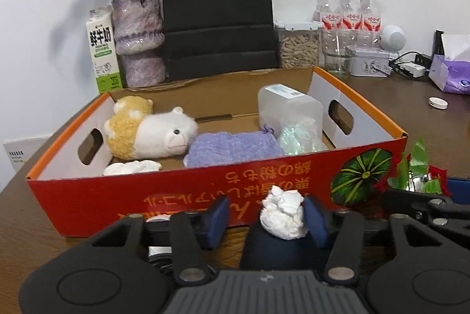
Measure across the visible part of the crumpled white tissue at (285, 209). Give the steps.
Physical size ≈ 3.1 cm
Edges: (280, 238), (289, 190)
Apparent size = √((289 − 280)² + (238 − 190)²) = 49 px
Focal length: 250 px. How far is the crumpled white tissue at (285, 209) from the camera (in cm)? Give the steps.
Distance = focal length × physical size ÷ apparent size = 250 × 3.1 ÷ 49 = 15.8 cm
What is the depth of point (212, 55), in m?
0.559
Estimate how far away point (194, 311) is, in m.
0.045
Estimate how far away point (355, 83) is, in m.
0.542
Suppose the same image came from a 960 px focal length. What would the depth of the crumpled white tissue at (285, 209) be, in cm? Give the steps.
Distance = focal length × physical size ÷ apparent size = 960 × 3.1 ÷ 49 = 60.7 cm
